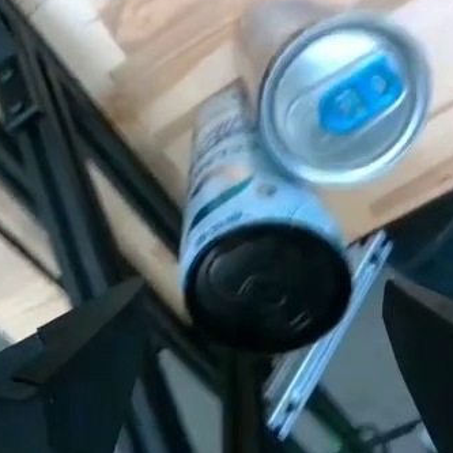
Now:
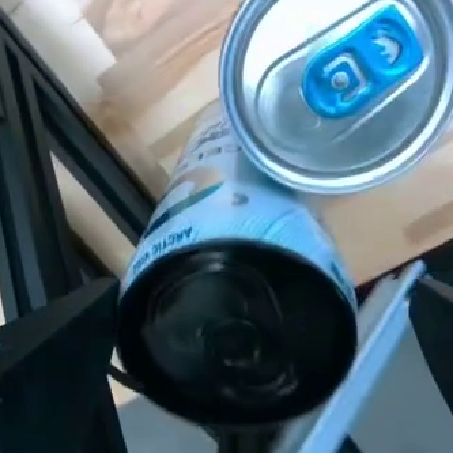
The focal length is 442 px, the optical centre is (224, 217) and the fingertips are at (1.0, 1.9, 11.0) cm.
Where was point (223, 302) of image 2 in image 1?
[262, 266]
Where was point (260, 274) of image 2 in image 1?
[288, 246]
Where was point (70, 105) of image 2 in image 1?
[86, 97]
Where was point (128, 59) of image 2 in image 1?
[138, 57]
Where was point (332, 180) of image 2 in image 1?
[337, 176]
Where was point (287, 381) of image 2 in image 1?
[304, 318]
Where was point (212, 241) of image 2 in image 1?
[256, 223]
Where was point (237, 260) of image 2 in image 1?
[272, 237]
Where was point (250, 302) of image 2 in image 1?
[281, 266]
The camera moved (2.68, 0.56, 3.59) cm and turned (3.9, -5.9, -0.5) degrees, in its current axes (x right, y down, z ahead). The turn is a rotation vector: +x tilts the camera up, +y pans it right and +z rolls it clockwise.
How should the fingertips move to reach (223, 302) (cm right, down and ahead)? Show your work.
Same point in image 1: (262, 266)
Lens distortion: small
With the camera's turn undone = (262, 266) rotated by (-3.9, 5.9, 0.5) degrees = (308, 298)
Parallax in x = 308 − 223 = 85 px
Pixels from centre = 308 − 224 = 84 px
Depth = (focal length × move right − pixels from centre × move ahead) / parallax = (442 × 2.68 − 84 × 3.59) / 85 = (1184.56 − 301.56) / 85 = 883 / 85 = 10.4 cm
Right of the camera = (x − centre x) × depth / focal length = (223 − 224) × 10.4 / 442 = 0.0 cm
Down from the camera = (y − centre y) × depth / focal length = (302 − 217) × 10.4 / 442 = 2.0 cm
Offset = (right, down, depth) − fingertips = (0.0, 2.0, 10.4) − (1.0, 1.9, 11.0) = (-1.0, 0.1, -0.6) cm
Is that point where the fingertips would close? yes
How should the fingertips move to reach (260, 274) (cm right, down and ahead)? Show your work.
Same point in image 1: (288, 246)
Lens distortion: small
With the camera's turn undone = (288, 246) rotated by (-3.9, 5.9, 0.5) degrees = (336, 278)
Parallax in x = 336 − 260 = 76 px
Pixels from centre = 336 − 224 = 112 px
Depth = (focal length × move right − pixels from centre × move ahead) / parallax = (442 × 2.68 − 112 × 3.59) / 76 = (1184.56 − 402.08) / 76 = 782.48 / 76 = 10.3 cm
Right of the camera = (x − centre x) × depth / focal length = (260 − 224) × 10.3 / 442 = 0.8 cm
Down from the camera = (y − centre y) × depth / focal length = (274 − 217) × 10.3 / 442 = 1.3 cm
Offset = (right, down, depth) − fingertips = (0.8, 1.3, 10.3) − (1.0, 1.9, 11.0) = (-0.2, -0.6, -0.7) cm
Is that point where the fingertips would close? yes
